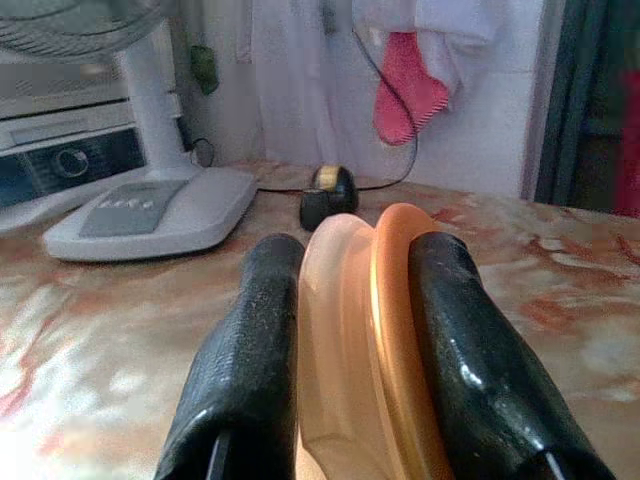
Need the farther of the pink cloth at (409, 84) and the orange container at (375, 331) from the camera.
the pink cloth
How far back from the lens is the surface at (339, 203), in millimetres? No need to be exact.
510 mm
Camera-to-surface at (126, 306) range, in millimetres? No need to be exact.
393 mm
Give me the depth of the surface at (413, 269). Measure in millimetres. No need to be exact.
83 mm
Depth of the surface at (335, 208) from the viewer, in millimetres? No need to be exact.
510 mm
what is distance of the surface at (156, 323) to the camera
Measure in millimetres. No need to be exact.
365 mm
